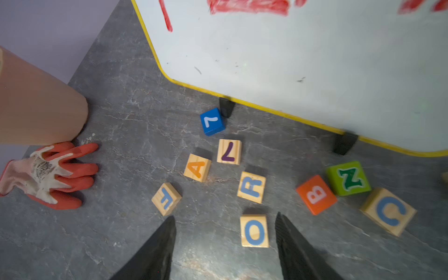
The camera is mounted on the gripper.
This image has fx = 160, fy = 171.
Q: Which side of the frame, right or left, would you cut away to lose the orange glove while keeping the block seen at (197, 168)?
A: Left.
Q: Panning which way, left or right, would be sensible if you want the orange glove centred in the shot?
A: Left.
